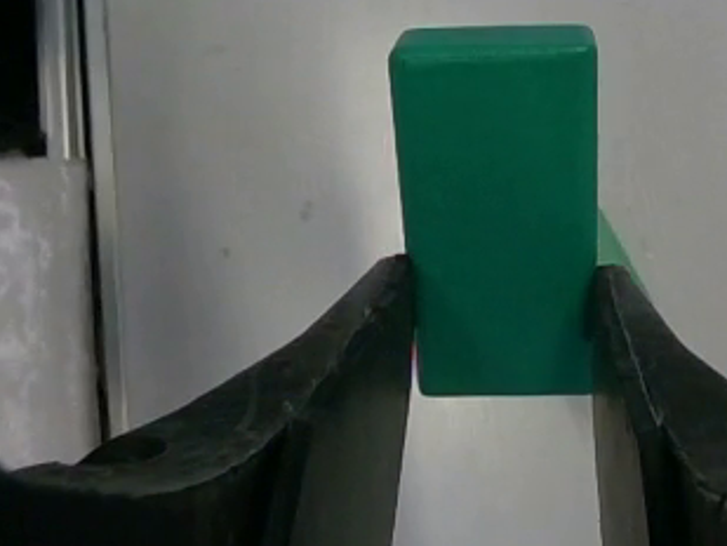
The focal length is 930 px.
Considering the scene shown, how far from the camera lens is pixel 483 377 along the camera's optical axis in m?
0.151

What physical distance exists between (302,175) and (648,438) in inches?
14.80

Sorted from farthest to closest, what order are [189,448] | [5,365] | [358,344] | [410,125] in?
1. [5,365]
2. [410,125]
3. [358,344]
4. [189,448]

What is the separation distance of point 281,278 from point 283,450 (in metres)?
0.356

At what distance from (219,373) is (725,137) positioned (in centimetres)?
26.7

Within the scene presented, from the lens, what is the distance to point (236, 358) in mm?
429

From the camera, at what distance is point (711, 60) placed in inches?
17.74

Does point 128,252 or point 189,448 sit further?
point 128,252

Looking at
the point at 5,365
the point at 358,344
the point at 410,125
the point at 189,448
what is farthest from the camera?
the point at 5,365

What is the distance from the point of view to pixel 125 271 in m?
0.439

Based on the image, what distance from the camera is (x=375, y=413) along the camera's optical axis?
0.100 m

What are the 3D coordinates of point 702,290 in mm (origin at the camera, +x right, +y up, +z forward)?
(161, -10, 427)

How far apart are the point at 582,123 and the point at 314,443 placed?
0.068 meters

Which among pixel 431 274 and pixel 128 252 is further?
pixel 128 252

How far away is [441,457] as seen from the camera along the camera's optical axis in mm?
417

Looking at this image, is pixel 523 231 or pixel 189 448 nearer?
pixel 189 448

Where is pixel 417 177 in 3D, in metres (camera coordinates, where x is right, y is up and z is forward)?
(0.008, 0.014, 0.138)

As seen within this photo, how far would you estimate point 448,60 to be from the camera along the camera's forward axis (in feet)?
0.424

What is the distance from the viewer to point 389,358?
107mm

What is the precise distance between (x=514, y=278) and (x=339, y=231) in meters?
0.299

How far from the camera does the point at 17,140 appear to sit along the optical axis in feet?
1.461

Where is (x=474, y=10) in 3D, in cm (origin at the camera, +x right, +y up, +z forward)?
(5.6, 13.4, 46.0)
